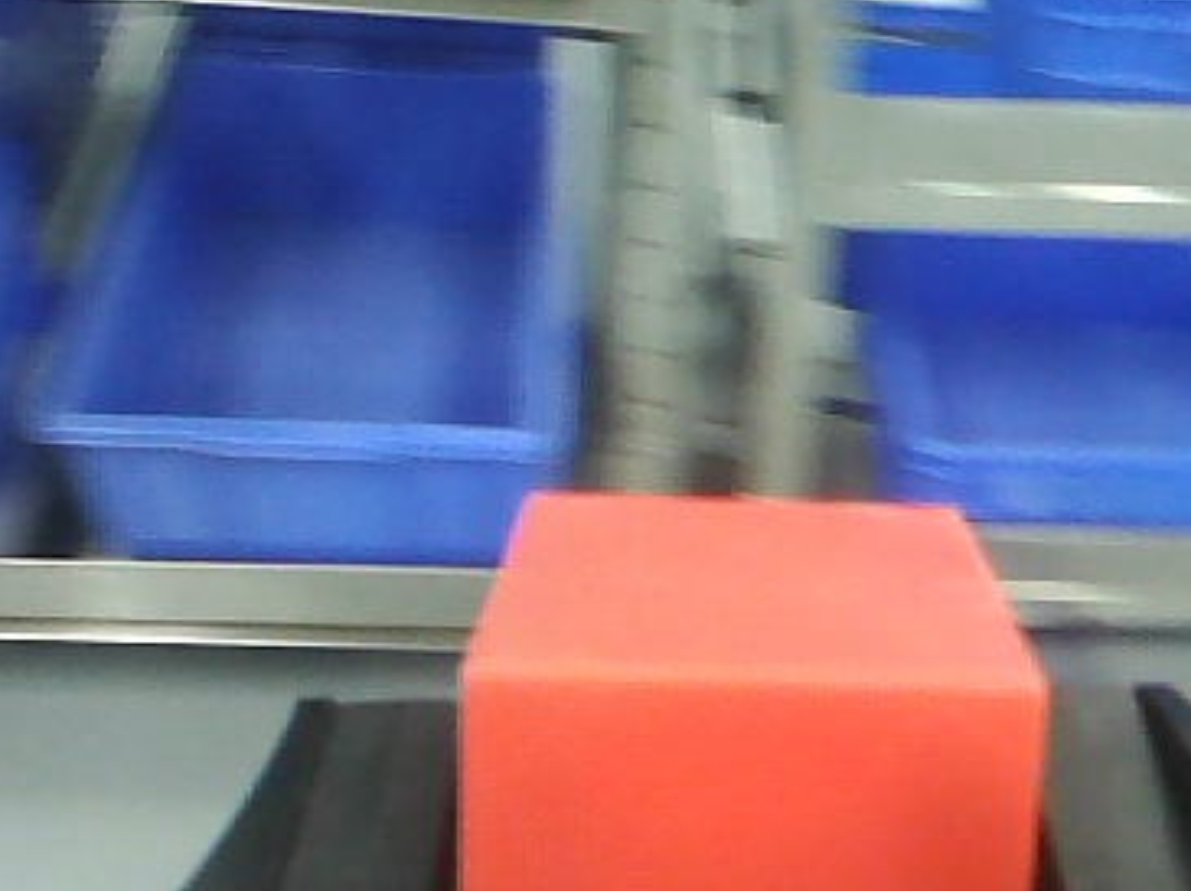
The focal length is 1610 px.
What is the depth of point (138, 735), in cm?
138.9
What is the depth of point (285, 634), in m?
1.357
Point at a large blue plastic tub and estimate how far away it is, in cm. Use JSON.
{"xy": [321, 341], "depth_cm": 145.1}
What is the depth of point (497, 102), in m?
1.446
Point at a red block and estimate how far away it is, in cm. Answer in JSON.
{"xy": [755, 716], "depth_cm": 9.4}
